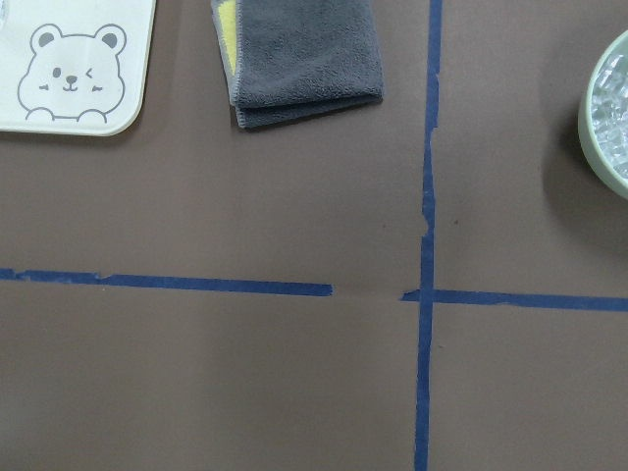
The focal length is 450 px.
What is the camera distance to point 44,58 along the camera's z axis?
0.407 metres

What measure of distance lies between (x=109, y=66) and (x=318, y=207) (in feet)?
0.739

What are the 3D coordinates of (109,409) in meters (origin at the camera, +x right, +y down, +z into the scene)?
(-0.167, 0.142, 0.367)

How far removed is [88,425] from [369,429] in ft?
0.743

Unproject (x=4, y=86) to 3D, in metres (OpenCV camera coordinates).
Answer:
(-0.281, -0.133, 0.409)

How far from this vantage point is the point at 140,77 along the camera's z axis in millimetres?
391

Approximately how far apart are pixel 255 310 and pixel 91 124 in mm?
216

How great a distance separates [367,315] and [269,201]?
0.394 feet

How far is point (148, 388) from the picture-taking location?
1.198 feet

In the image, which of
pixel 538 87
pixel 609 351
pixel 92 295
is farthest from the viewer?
pixel 92 295

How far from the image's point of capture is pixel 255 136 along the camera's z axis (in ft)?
1.237

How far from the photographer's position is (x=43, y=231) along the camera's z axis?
390 mm

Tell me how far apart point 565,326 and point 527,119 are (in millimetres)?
159

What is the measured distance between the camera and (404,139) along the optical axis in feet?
1.187

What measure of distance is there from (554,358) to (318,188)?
0.714 feet

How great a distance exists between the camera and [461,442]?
0.333 metres

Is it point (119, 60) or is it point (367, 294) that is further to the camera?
point (119, 60)

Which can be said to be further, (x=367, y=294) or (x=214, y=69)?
(x=214, y=69)

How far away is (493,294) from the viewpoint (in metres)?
0.341

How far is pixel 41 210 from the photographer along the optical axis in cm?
39.3

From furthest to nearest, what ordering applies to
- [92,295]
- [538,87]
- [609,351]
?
[92,295] > [538,87] > [609,351]

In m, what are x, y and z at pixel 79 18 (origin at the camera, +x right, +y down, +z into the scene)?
(-0.212, -0.195, 0.408)

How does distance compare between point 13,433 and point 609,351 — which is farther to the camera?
point 13,433
